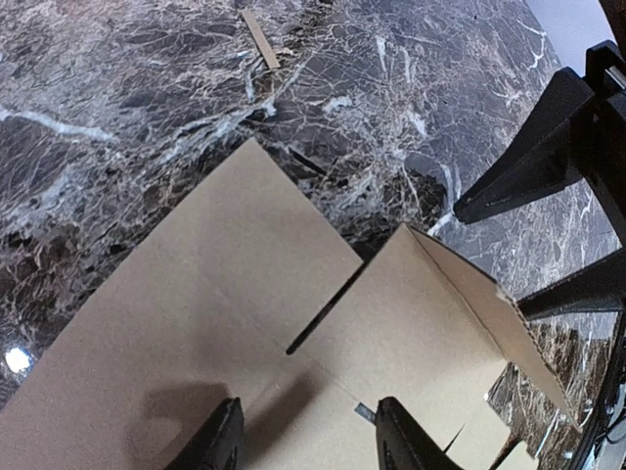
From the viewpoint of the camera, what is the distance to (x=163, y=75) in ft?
0.325

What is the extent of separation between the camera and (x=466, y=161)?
0.165m

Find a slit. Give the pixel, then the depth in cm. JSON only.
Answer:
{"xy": [319, 318], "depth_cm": 11.2}

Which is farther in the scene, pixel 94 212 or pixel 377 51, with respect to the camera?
pixel 377 51

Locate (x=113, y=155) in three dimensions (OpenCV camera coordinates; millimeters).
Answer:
(-59, -25, 90)

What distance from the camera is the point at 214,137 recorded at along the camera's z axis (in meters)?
0.105

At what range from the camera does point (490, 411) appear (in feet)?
0.494

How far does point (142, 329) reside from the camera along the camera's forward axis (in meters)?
0.087

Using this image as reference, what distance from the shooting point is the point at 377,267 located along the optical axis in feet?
0.403

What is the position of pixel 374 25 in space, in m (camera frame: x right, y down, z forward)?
(0.036, -0.109, 0.149)

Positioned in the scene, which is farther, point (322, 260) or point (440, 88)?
point (440, 88)

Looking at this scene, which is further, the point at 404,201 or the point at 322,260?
the point at 404,201

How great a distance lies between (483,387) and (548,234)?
0.451 ft

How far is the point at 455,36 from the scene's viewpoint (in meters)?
0.186

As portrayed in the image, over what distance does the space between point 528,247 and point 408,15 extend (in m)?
0.166

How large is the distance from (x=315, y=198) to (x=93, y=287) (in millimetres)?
80

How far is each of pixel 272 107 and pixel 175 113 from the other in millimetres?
35

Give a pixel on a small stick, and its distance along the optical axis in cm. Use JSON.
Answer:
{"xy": [260, 39], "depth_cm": 11.7}

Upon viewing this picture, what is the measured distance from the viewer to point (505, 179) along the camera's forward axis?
116mm
